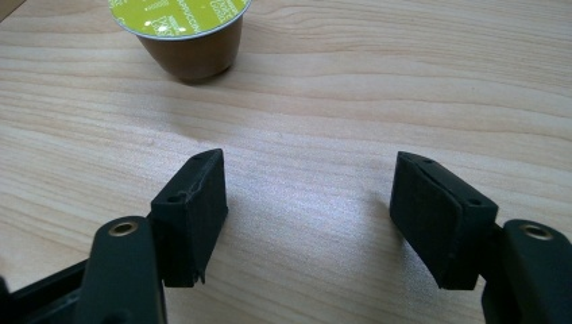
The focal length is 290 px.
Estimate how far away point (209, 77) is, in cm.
13.8
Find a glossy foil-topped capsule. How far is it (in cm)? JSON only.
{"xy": [188, 30], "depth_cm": 10.0}
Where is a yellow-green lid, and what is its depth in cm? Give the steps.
Position in the image: (159, 19)
Edge pixels: (116, 19), (235, 19)
Apparent size = 235 − 116 = 119 px
True size ≈ 4.2 cm
Distance = focal length × true size / apparent size = 290 × 4.2 / 119 = 10.2 cm
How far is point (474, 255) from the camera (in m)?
0.067
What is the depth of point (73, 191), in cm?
10.9
